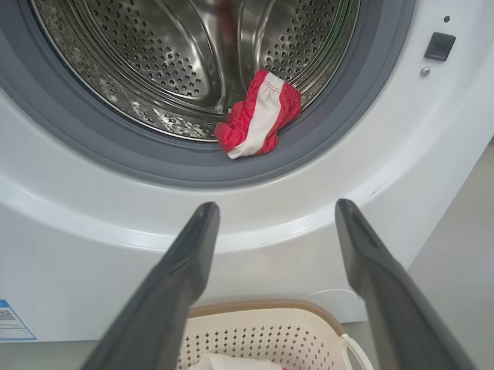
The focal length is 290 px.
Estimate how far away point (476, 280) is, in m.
0.663
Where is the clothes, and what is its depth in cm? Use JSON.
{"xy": [259, 123], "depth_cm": 31.2}
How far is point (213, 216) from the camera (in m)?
0.097
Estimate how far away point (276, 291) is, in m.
0.396
